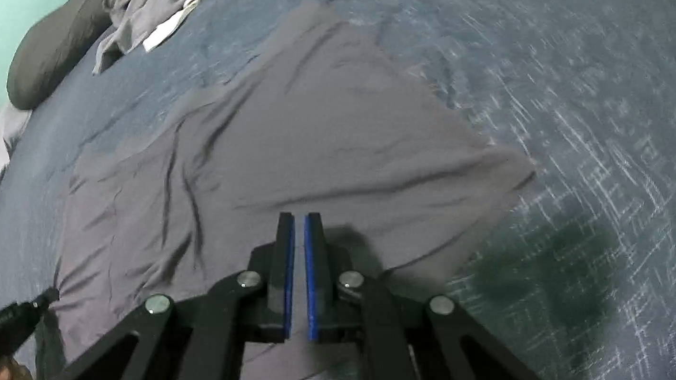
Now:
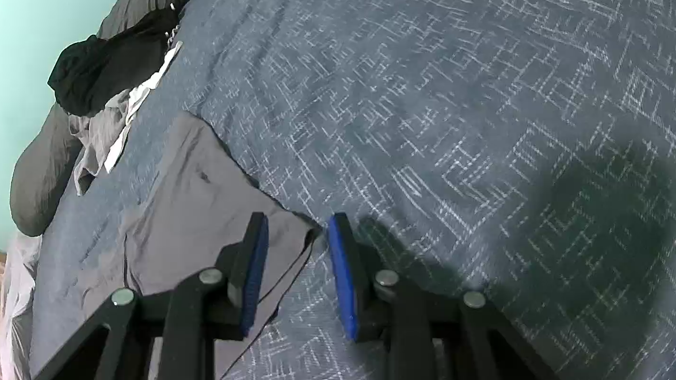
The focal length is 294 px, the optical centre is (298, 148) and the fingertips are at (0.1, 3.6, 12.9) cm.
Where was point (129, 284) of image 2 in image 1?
[174, 190]
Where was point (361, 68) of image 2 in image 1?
[556, 39]
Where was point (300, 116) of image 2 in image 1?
[504, 53]
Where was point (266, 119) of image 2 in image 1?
[456, 39]
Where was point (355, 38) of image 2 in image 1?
[547, 10]
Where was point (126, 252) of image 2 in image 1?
[178, 142]
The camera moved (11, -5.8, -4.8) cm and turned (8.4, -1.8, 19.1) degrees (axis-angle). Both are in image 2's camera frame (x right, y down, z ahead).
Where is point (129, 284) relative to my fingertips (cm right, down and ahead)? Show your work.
In image 1: (174, 190)
Lens distortion: too large to triangulate
Estimated depth ≈ 24.7 cm
Right of the camera ≈ -17.7 cm
Down from the camera ≈ 14.4 cm
Offset = (right, down, depth) - fingertips = (-17.7, 14.4, 24.7) - (0.1, 3.6, 12.9) = (-17.8, 10.8, 11.8) cm
Between the fingers? no
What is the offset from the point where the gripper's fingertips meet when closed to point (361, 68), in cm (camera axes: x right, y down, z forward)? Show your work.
In image 1: (556, 39)
Lens distortion: too large to triangulate
Estimated depth ≈ 18.6 cm
Right of the camera ≈ 4.2 cm
Down from the camera ≈ -5.3 cm
Offset = (right, down, depth) - fingertips = (4.2, -5.3, 18.6) - (0.1, 3.6, 12.9) = (4.1, -8.9, 5.7) cm
Between the fingers? no
